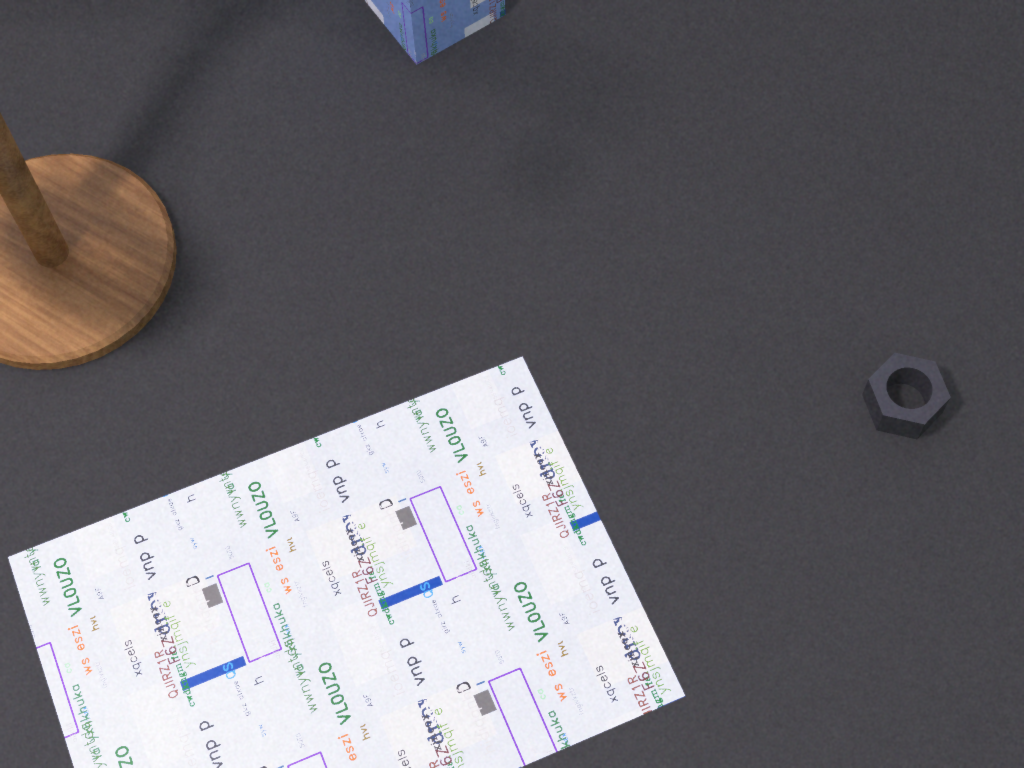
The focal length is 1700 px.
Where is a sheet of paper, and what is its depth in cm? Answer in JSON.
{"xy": [353, 603], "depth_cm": 88.7}
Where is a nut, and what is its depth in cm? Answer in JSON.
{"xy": [914, 377], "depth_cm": 92.6}
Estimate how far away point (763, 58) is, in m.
1.03
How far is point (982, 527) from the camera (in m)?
0.90
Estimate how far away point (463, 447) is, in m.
0.92
